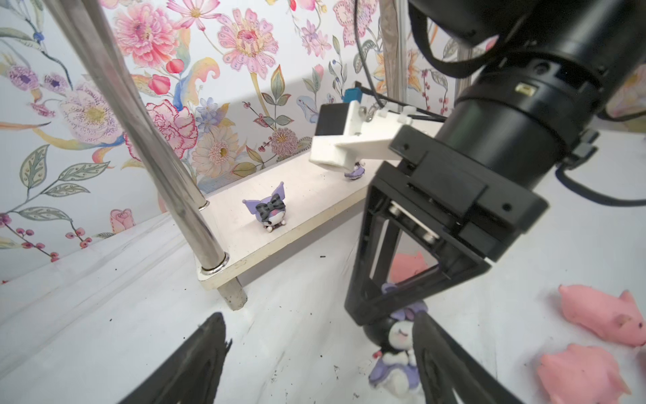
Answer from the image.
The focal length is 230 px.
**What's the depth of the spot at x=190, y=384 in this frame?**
approx. 71 mm

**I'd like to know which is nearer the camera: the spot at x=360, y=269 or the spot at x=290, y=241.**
the spot at x=360, y=269

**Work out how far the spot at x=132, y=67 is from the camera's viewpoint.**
approx. 487 mm

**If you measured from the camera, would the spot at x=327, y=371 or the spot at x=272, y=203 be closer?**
the spot at x=327, y=371

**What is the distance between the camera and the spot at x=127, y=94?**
approx. 173 mm

